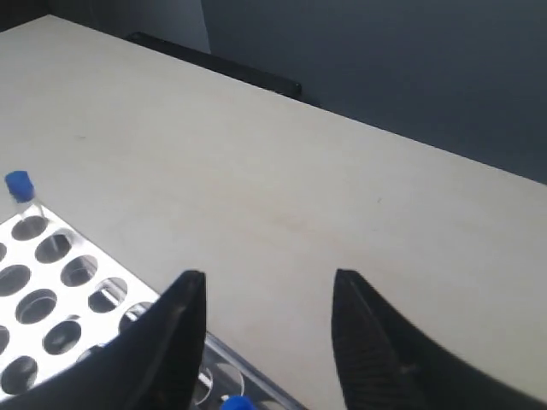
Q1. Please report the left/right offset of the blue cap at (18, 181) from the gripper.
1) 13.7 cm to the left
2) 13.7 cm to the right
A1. 1) 13.7 cm to the left

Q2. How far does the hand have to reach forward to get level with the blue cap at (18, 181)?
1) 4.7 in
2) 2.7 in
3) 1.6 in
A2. 1) 4.7 in

